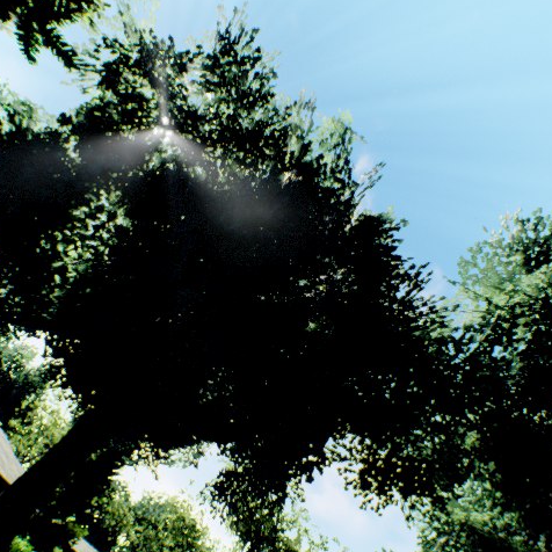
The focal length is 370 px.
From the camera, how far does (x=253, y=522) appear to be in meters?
37.2

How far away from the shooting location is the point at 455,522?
972 inches

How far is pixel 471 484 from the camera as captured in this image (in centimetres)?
2188

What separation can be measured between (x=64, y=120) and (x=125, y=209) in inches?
161

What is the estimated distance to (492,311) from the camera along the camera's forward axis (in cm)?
2025

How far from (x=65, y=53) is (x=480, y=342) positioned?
22134mm

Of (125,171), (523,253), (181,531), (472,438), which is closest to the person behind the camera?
(125,171)

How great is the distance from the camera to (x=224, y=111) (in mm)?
20395

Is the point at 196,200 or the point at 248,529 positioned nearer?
the point at 196,200

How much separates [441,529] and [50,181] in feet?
104

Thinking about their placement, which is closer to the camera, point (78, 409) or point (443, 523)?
point (78, 409)

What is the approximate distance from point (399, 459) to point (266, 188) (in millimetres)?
14339

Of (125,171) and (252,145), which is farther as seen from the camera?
(252,145)

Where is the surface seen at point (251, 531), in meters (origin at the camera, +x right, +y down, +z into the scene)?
(-2.94, 29.62, 40.20)

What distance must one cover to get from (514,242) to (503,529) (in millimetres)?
19175

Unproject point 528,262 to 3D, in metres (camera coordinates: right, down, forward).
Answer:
(15.53, -0.72, 23.83)

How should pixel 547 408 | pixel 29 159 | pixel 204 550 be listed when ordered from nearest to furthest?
pixel 29 159 → pixel 547 408 → pixel 204 550

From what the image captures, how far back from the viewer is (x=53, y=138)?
13.8m

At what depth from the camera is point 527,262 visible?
78.3ft

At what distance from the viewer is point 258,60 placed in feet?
65.2

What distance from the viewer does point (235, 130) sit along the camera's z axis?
1964cm

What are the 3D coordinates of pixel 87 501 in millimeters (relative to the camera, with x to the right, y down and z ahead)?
(-22410, 26730, 40686)

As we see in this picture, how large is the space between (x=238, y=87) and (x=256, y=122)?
248 cm
